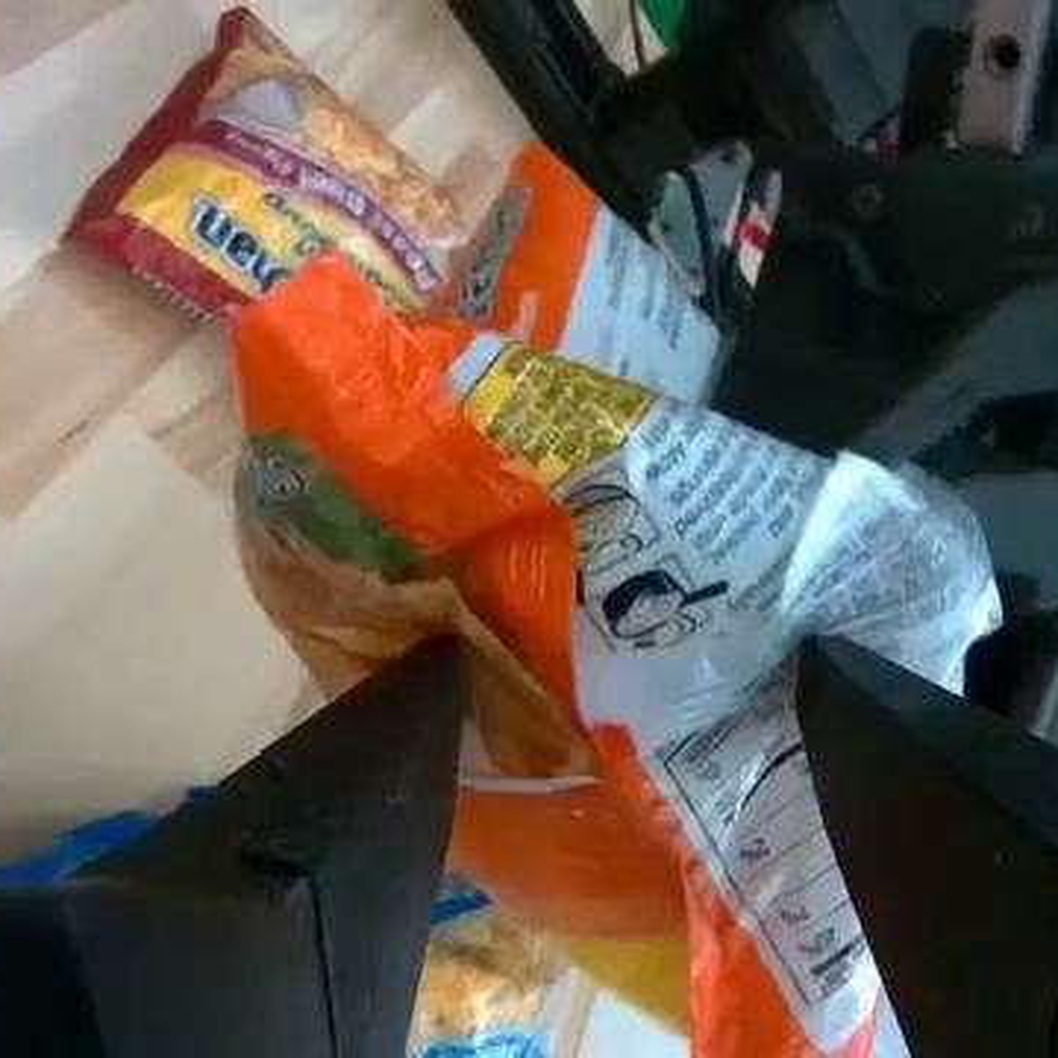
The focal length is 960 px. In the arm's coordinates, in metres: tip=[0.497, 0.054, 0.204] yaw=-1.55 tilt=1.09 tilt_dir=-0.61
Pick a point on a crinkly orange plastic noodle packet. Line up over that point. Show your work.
Crinkly orange plastic noodle packet: pixel (601, 621)
Going straight down, the gripper lands at: (661, 694)
Gap right in the image ≈ -0.015 m
Gap up in the image ≈ 0.004 m
Image right, in the arm's axes = (cos(yaw), sin(yaw)) = (cos(-1.55), sin(-1.55)) = (0.021, -1.000)
Image up, in the arm's axes = (-sin(yaw), cos(yaw)) = (1.000, 0.021)
Move = gap right * image right + gap up * image up = -0.015 * (0.021, -1.000) + 0.004 * (1.000, 0.021) = (0.004, 0.015) m
Goal = tip + move = (0.497, 0.054) + (0.004, 0.015) = (0.501, 0.069) m
Length of the move = sqrt(0.004^2 + 0.015^2) = 0.016 m
Lined up before moving (within 0.02 m)? 0.016 < 0.02, so yes
